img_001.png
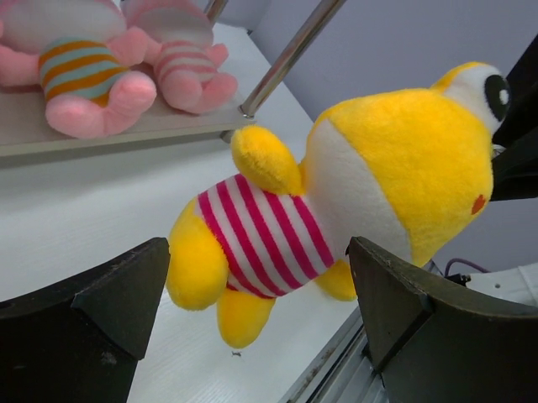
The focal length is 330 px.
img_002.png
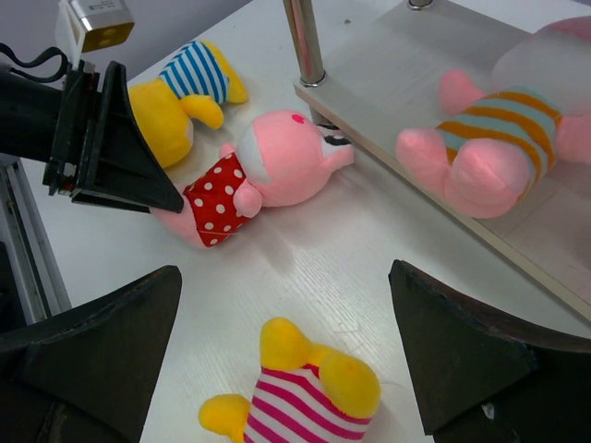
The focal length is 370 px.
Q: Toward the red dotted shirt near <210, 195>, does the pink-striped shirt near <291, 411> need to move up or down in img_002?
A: Up
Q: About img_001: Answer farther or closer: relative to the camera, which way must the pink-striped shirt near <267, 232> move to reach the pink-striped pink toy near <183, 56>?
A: Farther
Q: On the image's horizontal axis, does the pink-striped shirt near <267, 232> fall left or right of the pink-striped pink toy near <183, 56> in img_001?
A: Right
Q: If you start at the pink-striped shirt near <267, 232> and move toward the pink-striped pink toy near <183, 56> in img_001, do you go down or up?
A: Up
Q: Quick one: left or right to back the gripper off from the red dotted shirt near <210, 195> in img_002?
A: Right
